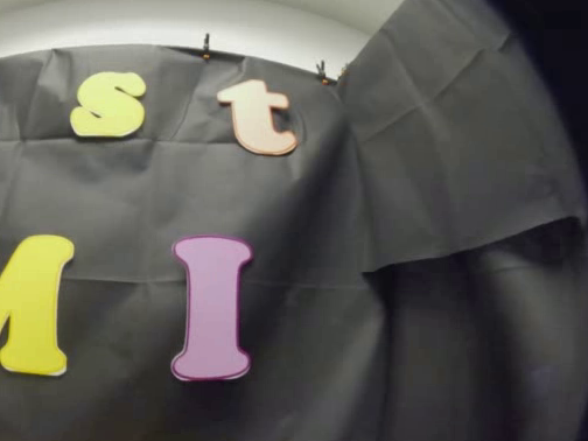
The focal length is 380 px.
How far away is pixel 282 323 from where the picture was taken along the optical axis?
75.9 cm

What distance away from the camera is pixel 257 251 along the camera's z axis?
2.568 feet

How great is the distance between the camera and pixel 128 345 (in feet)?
2.00

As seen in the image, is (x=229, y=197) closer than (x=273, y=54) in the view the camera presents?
Yes

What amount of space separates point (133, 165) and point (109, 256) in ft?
0.81

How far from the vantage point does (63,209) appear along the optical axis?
2.244 feet

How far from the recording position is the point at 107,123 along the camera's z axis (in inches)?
32.07

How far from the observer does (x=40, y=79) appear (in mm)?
802

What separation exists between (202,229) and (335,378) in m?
0.45

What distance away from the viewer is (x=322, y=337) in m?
0.78

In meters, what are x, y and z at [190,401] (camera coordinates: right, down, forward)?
(-0.179, 0.379, 0.618)

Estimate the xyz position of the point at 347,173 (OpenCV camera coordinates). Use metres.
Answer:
(0.144, -0.144, 1.006)

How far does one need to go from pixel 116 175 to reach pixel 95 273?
10.01 inches

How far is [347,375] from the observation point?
0.77 meters

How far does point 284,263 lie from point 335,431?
421 mm

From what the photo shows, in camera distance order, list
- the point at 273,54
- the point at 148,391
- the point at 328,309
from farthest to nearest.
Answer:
the point at 273,54
the point at 328,309
the point at 148,391

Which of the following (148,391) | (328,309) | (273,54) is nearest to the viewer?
(148,391)

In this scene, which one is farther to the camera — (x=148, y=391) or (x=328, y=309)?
(x=328, y=309)

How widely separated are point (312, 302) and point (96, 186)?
1.750 feet

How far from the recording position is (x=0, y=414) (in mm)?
470

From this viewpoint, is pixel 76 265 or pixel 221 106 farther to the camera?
pixel 221 106

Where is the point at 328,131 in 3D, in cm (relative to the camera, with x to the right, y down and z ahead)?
(10.9, -27.6, 103.0)

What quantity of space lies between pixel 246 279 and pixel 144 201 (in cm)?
27.7
